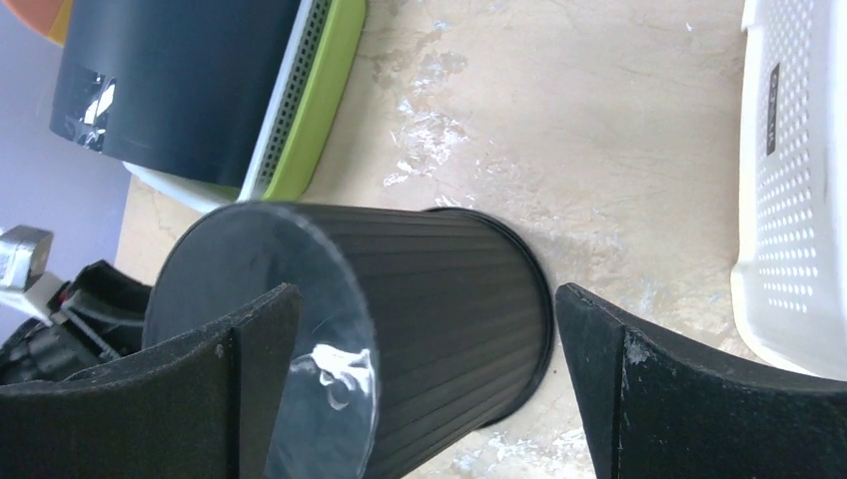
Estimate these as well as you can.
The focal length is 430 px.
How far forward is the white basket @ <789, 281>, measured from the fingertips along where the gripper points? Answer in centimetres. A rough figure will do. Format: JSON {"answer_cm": 6}
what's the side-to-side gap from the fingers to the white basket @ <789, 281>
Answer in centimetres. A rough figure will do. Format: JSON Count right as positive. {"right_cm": 22}
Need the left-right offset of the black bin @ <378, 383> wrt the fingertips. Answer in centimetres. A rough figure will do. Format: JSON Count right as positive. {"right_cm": -2}
